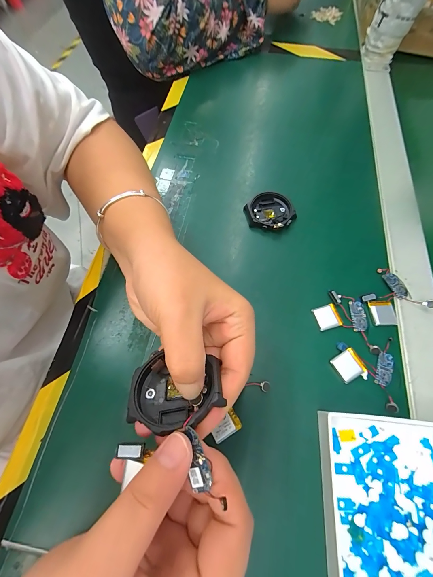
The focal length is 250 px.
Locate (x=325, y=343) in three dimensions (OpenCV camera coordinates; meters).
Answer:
(0.100, 0.049, 0.228)

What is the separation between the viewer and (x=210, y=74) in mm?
401

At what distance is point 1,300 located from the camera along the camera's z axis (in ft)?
0.639

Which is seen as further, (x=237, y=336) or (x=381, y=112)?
(x=381, y=112)

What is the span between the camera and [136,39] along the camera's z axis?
0.341 m

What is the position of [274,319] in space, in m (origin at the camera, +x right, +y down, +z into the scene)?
(0.057, 0.029, 0.245)

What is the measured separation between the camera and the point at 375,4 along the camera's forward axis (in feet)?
1.249

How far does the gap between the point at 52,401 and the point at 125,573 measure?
15.5cm

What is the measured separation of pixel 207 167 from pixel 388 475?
34.5 centimetres

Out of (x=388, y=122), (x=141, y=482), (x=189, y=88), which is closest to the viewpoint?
(x=141, y=482)

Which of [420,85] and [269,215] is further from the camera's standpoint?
[420,85]

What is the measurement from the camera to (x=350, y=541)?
0.574 ft

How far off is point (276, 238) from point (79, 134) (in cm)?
21.9

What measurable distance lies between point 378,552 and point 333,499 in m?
0.035

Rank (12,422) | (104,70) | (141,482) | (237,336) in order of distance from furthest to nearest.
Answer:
(104,70) → (12,422) → (237,336) → (141,482)

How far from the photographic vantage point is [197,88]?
0.402 m

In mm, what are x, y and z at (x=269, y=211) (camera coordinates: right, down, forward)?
(62, -89, 283)

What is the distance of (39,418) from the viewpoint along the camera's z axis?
0.676 ft

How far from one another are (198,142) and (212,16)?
0.683 feet

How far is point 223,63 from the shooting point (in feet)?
1.327

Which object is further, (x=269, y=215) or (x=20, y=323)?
(x=269, y=215)

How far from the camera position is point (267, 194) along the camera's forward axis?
0.929ft
